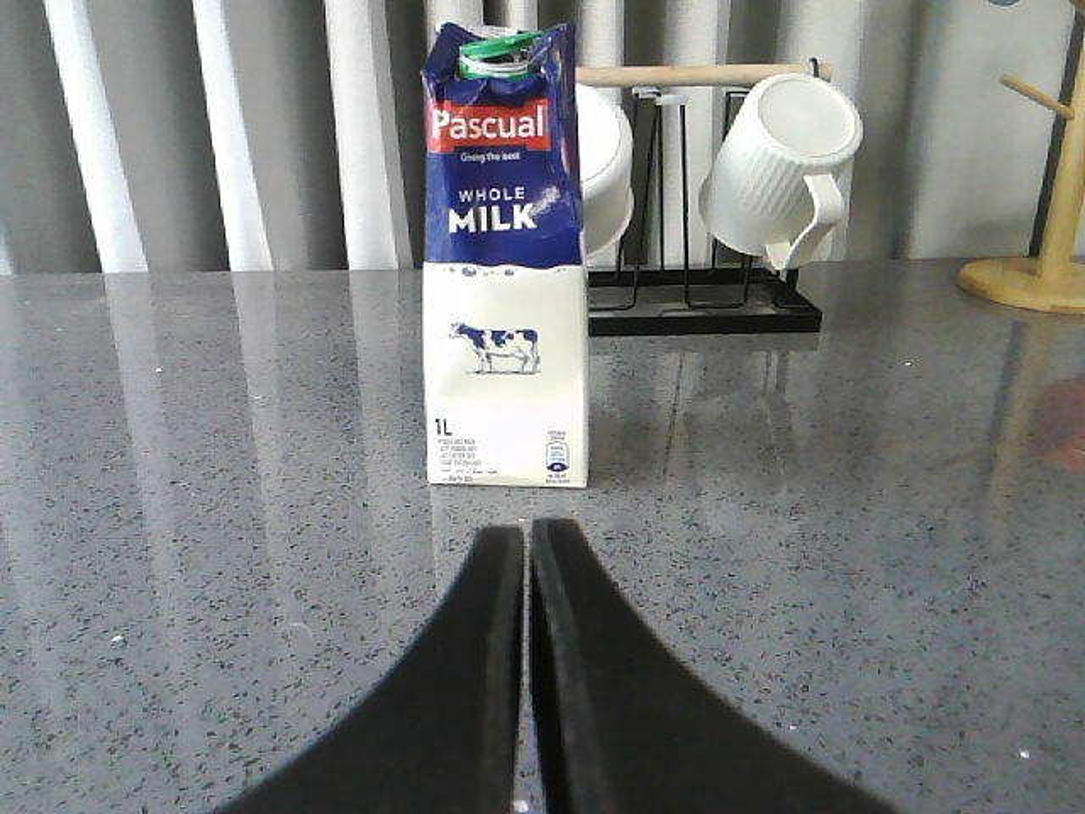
Operator: For a 140 mm opening, is the white mug seen at <770, 190> narrow enough?
Robot: Yes.
Operator: Need the closer of the wooden mug tree and the white mug seen at <770, 190> to the camera. Answer in a sentence.
Robot: That would be the white mug.
